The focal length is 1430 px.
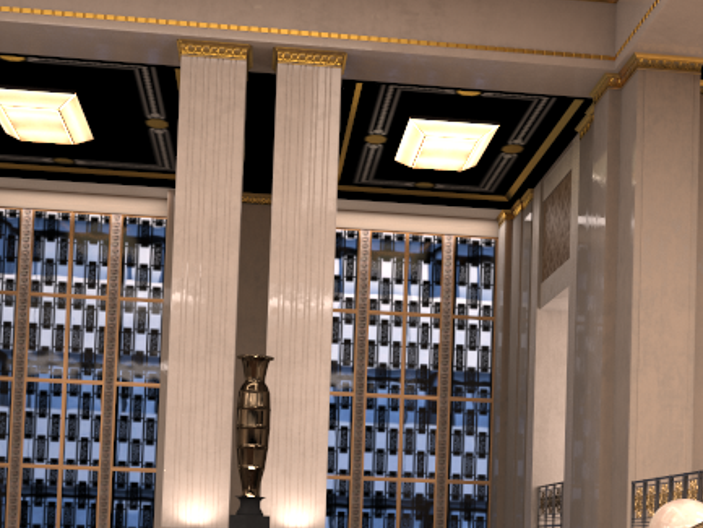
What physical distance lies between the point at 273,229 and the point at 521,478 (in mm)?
7050

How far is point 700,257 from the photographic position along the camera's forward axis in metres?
16.1

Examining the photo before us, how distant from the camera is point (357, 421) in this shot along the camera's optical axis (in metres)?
22.8

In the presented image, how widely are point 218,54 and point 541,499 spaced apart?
26.0 feet

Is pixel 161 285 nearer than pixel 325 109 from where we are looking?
No

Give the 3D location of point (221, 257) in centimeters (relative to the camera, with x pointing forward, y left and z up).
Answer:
(1574, 139, 5)

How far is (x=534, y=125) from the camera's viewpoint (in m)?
19.0

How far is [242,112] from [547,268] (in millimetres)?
6154

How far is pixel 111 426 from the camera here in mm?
22550

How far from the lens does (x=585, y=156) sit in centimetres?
1809

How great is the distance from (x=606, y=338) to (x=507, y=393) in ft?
22.0

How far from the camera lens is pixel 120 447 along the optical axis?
22.5 m

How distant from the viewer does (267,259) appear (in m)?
22.6

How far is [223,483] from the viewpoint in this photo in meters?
15.3

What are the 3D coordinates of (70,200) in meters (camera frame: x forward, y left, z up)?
(23.17, 4.37, 0.94)

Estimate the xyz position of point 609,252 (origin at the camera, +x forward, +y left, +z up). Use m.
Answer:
(16.04, -2.89, 0.13)

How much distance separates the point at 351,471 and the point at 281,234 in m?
7.78

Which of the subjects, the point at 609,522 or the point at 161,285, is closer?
the point at 609,522

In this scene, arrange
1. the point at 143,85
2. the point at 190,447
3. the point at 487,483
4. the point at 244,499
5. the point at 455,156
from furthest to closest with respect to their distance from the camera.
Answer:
the point at 487,483, the point at 455,156, the point at 143,85, the point at 190,447, the point at 244,499

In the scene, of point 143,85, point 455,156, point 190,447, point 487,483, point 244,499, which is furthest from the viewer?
point 487,483

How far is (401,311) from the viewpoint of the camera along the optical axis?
23239mm

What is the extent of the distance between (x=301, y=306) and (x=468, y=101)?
4.03 m

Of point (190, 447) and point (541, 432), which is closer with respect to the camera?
point (190, 447)
